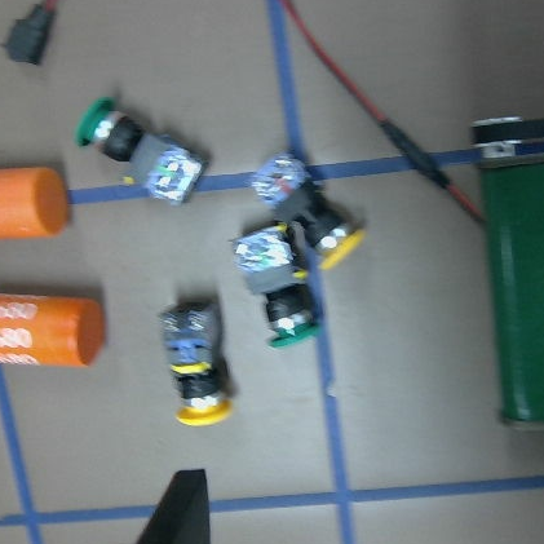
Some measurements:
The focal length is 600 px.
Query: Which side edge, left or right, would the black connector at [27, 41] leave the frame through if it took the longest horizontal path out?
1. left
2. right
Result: 2
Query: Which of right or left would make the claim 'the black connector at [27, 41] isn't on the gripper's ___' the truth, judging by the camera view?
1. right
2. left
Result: 1
